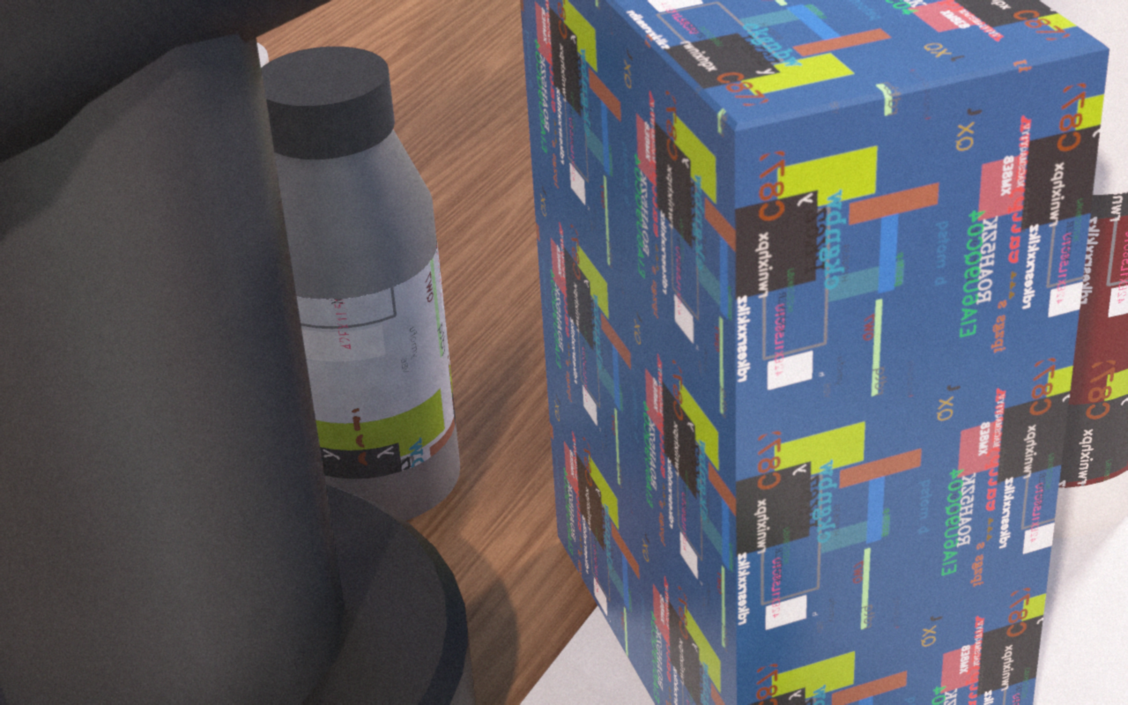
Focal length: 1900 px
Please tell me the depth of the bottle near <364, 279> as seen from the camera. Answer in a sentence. In camera coordinates, the bottle near <364, 279> has a depth of 42.3 centimetres.
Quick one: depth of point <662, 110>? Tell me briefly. Looking through the camera, point <662, 110> is about 31.2 centimetres away.
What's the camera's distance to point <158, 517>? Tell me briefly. Point <158, 517> lies at roughly 32.1 centimetres from the camera.
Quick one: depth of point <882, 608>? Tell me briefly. The image puts point <882, 608> at a depth of 35.0 centimetres.
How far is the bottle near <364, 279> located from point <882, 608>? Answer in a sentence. A straight line from the bottle near <364, 279> to point <882, 608> would be 14.2 centimetres long.
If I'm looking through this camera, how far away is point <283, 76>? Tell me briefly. The distance between the lens and point <283, 76> is 41.8 centimetres.
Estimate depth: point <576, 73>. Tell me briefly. Point <576, 73> lies at roughly 35.2 centimetres from the camera.
